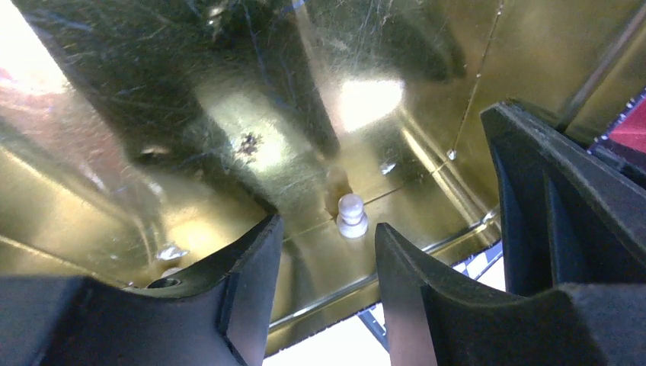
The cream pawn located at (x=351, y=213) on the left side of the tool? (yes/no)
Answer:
no
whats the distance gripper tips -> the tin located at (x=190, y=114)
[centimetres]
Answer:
7.7 centimetres
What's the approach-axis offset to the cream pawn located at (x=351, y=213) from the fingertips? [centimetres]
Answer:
0.6 centimetres
